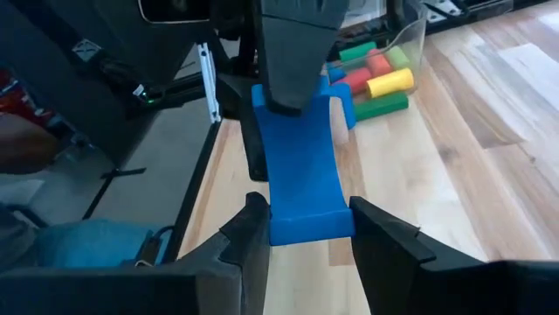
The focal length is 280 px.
The range from the camera to the blue block at (300, 189) is 102 millimetres.
The distance of the blue block at (300, 189) from the spot at pixel (434, 226) is about 222 millimetres.
The depth of the spot at pixel (420, 66) is 447 millimetres.
From the lens, the spot at pixel (54, 240) is about 714 millimetres away.
Straight-line distance, the spot at pixel (320, 27) to the spot at pixel (509, 152): 302 millimetres.
In this photo, of the spot at pixel (434, 226) and the spot at pixel (161, 216), the more distant one is the spot at pixel (161, 216).
